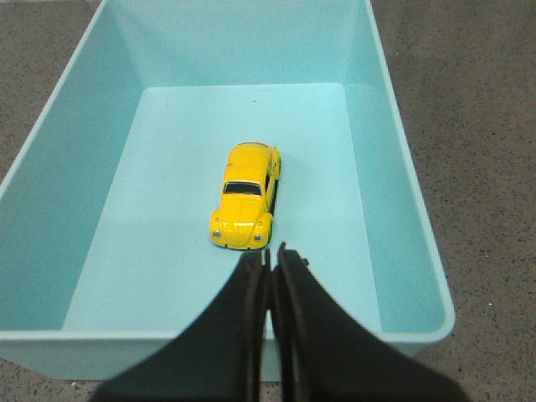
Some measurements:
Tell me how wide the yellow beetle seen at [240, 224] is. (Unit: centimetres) 4.4 centimetres.
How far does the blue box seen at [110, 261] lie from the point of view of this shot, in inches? 12.5 inches.
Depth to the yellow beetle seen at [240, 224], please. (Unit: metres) 0.304 metres.
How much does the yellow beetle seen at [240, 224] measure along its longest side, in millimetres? 89 millimetres.
